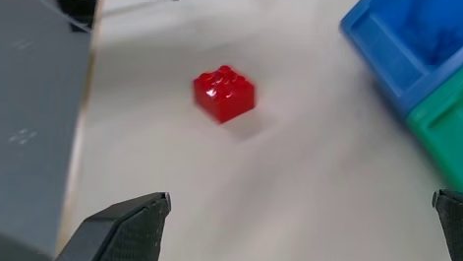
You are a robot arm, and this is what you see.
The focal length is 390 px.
Which side of the blue block at (430, 15), left or right in the camera view, faces away from the red block at (224, 92)?
A) left
B) right
B
Facing the camera, which way do I nudge the red block at (224, 92) so it gets nearer the blue block at (430, 15), my right or left?
A) right
B) left
B
